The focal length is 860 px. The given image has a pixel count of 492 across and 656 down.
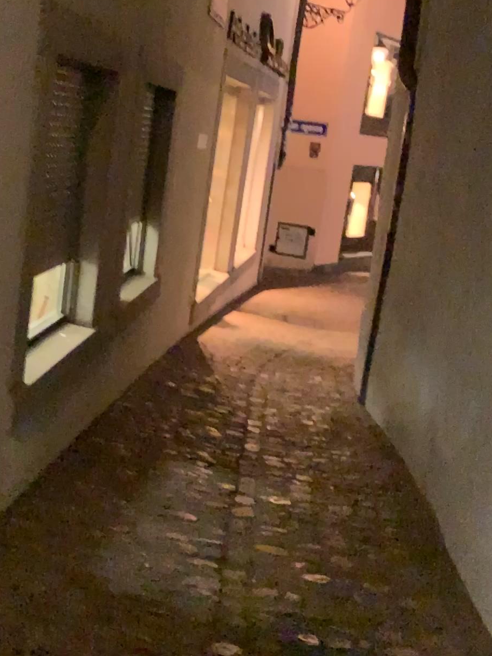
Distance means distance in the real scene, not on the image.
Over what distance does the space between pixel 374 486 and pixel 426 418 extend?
15.6 inches

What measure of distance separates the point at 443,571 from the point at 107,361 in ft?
6.69

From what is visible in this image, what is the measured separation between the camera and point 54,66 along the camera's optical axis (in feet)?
10.4

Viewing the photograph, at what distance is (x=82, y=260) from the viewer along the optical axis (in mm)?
3808

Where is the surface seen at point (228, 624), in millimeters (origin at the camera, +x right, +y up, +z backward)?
(-54, -868, -2603)

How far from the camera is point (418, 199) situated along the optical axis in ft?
15.4

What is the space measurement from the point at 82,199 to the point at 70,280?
0.36 meters

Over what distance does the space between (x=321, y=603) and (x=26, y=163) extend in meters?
1.70

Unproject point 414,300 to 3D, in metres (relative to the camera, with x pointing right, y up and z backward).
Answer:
(0.89, 0.15, -4.62)

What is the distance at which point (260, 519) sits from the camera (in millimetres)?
3418

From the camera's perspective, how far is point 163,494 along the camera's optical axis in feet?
11.5

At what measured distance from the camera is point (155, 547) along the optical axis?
3.02 meters

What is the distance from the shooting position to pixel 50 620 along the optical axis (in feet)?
7.99

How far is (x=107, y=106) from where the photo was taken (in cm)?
375

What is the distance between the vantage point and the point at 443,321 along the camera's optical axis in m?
3.98

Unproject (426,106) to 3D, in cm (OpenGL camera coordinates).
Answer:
(95, 116, -448)
